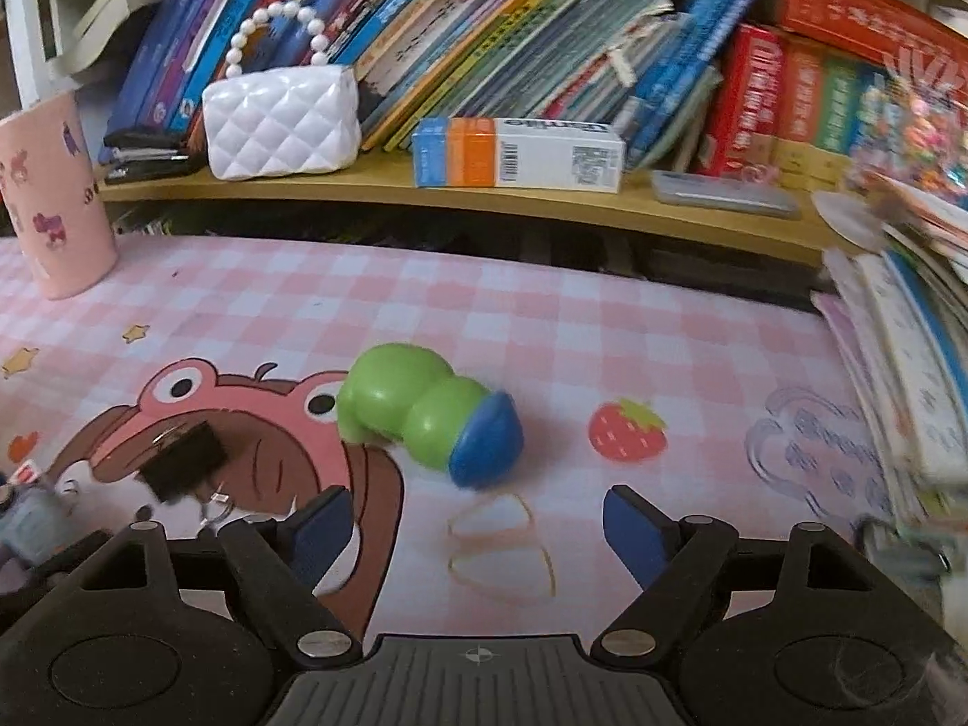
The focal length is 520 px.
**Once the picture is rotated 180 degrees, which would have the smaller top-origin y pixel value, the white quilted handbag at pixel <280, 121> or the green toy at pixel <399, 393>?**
the green toy

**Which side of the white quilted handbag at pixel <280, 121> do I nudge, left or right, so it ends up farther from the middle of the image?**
right

